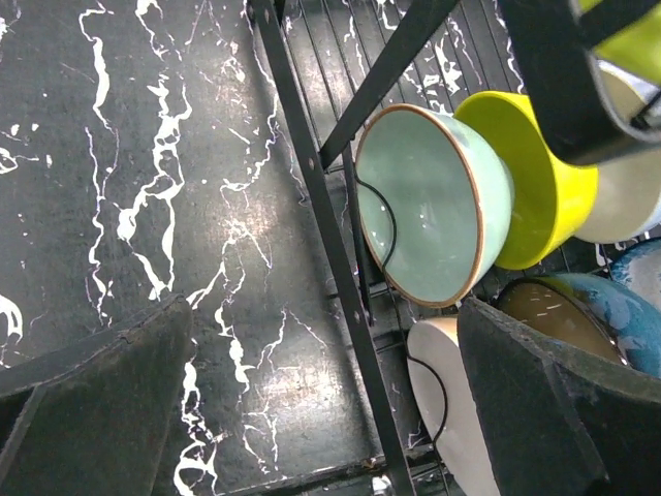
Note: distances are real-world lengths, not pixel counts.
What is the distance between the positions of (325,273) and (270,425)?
11.0 cm

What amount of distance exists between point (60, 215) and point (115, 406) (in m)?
0.235

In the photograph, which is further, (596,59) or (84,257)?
(84,257)

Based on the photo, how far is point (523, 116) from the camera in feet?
0.789

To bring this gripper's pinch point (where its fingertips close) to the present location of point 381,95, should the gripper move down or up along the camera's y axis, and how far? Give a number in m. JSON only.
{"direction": "up", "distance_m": 0.076}

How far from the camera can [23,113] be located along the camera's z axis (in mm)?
288

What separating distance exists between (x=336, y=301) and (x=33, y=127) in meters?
0.231

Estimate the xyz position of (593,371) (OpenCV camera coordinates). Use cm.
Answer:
(5.0, 2.3, 8.3)

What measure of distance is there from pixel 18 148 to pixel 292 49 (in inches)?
7.77

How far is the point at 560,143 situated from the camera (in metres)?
0.094

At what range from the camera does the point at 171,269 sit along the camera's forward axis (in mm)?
297

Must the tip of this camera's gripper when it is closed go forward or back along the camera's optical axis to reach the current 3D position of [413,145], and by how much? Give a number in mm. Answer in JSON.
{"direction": "forward", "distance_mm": 123}

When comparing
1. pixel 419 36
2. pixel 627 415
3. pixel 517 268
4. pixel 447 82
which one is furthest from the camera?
pixel 447 82

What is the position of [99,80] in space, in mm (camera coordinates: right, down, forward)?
(-156, -113, 300)

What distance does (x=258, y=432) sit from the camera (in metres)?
0.297

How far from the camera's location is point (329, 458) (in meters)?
0.305

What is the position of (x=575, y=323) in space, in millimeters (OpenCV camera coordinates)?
(129, 40, 232)

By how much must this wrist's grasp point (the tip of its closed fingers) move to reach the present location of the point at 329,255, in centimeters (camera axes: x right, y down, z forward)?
(0.2, -1.4, 13.4)

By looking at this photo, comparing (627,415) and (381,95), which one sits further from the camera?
(381,95)

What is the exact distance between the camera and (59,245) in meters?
0.284

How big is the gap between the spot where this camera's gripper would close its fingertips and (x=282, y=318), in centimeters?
16.5

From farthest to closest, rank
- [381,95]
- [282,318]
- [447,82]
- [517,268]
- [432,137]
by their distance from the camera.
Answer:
[447,82] → [282,318] → [517,268] → [432,137] → [381,95]

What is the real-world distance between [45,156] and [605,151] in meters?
0.314

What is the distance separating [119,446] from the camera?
0.098 m

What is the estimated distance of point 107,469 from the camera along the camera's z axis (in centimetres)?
9.3

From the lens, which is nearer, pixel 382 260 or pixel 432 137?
pixel 432 137

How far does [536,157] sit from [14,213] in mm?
315
